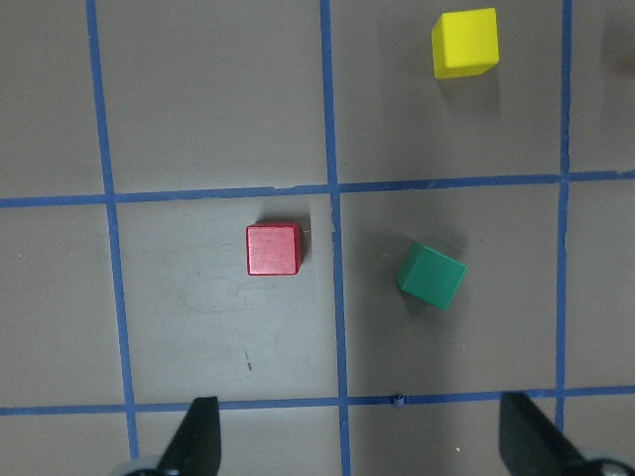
Depth of pixel [421, 55] from the viewer? Measure in cm.
45.0 cm
Distance of pixel [368, 378] relative to pixel [264, 310]? Measure in cm.
13.5 cm
distance from camera to pixel [534, 77]? Measure in cm.
45.1 cm
How far back from the lens is pixel [508, 207]? Measure in cm.
47.0 cm
